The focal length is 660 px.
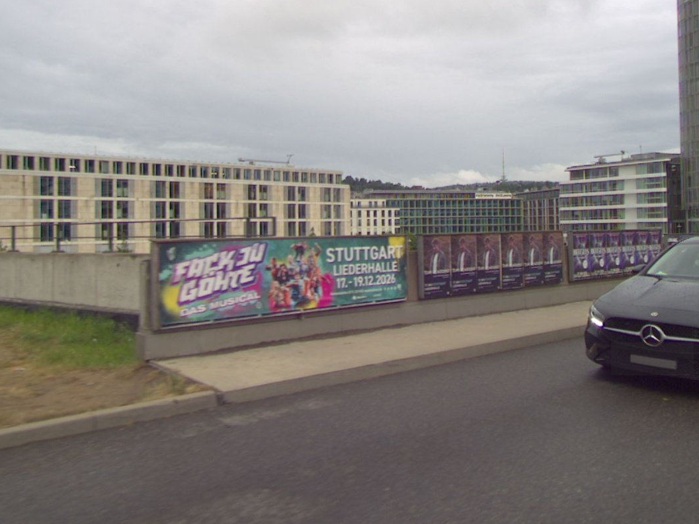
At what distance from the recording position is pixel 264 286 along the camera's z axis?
7.43 m

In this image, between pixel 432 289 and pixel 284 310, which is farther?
pixel 432 289

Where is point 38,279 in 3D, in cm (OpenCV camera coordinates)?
(-521, 28, 1086)

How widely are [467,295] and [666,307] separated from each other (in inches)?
160

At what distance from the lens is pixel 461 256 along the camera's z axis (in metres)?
9.68

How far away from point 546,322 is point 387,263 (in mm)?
2311

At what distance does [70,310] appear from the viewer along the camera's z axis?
9.74 meters

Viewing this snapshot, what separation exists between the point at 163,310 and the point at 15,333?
140 inches

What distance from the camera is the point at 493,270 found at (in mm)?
10179

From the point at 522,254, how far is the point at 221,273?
5584 mm

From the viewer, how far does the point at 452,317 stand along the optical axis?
30.4 feet

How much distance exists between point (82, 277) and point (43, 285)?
3.67 feet

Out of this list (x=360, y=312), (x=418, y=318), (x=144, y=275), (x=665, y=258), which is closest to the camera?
(x=144, y=275)

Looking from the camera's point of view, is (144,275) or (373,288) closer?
(144,275)

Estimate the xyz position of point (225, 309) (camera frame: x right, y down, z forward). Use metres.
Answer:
(-1.33, 0.49, 7.09)

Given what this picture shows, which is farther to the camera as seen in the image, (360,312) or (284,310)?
(360,312)

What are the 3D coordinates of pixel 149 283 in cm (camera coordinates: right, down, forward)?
(-204, 20, 664)

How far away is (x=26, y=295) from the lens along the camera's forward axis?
11.0 meters

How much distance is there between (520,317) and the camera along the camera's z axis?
30.8 ft

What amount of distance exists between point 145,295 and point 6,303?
566 cm

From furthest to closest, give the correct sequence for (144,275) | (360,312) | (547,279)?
(547,279), (360,312), (144,275)

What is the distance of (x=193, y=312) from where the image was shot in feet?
22.4

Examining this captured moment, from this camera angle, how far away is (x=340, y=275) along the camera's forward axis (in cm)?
816
